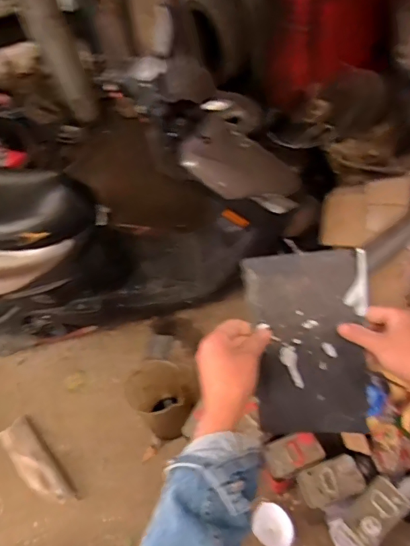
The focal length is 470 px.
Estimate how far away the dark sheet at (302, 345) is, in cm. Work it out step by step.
Endpoints: (302, 252), (311, 433)
Physical size ≈ 22.1 cm
Apparent size = √((311 − 302)² + (433 − 252)²) = 181 px
Depth = focal length × physical size / apparent size = 470 × 22.1 / 181 = 57.4 cm
